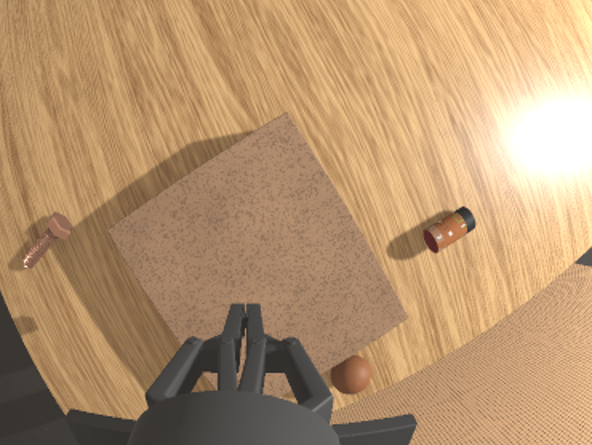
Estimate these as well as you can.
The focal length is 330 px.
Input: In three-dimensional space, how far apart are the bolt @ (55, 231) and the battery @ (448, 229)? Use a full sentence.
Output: From the bolt @ (55, 231) to the battery @ (448, 229) it is 37.1 cm.
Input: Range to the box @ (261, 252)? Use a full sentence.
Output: The range from the camera to the box @ (261, 252) is 25.4 cm.
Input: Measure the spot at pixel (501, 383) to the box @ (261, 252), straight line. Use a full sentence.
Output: The distance from the spot at pixel (501, 383) to the box @ (261, 252) is 68.5 cm.
